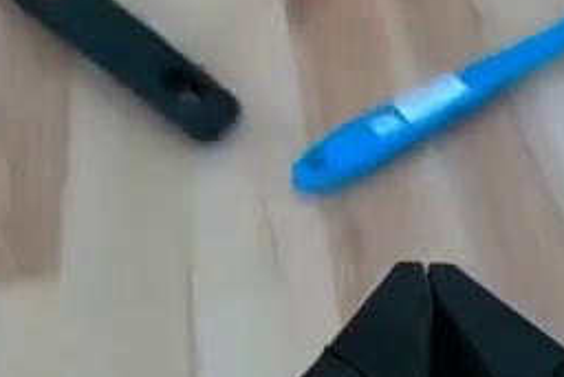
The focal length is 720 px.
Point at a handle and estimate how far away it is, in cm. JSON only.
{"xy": [62, 1], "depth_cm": 27.8}
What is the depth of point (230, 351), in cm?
21.2
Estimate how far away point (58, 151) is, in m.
0.261
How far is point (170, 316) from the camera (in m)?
0.220
